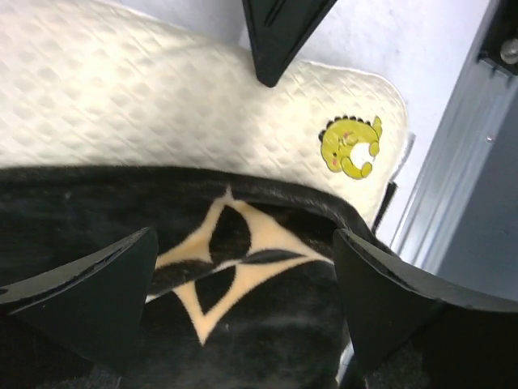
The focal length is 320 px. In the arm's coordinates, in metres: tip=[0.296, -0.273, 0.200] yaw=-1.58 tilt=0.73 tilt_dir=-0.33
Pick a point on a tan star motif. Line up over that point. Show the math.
Tan star motif: pixel (231, 259)
Where the gripper would land: (221, 200)
Gap right in the image: about 0.006 m
Gap up in the image: about -0.046 m
Image right, in the arm's axes = (cos(yaw), sin(yaw)) = (cos(-1.58), sin(-1.58)) = (-0.009, -1.000)
Image up, in the arm's axes = (-sin(yaw), cos(yaw)) = (1.000, -0.009)
Move = gap right * image right + gap up * image up = 0.006 * (-0.009, -1.000) + (-0.046) * (1.000, -0.009) = (-0.046, -0.006) m
New position = tip + move = (0.296, -0.273) + (-0.046, -0.006) = (0.250, -0.279) m
Distance to move = sqrt((-0.046)^2 + (-0.006)^2) = 0.046 m
Lined up before moving (within 0.02 m)? 0.046 >= 0.02, so no
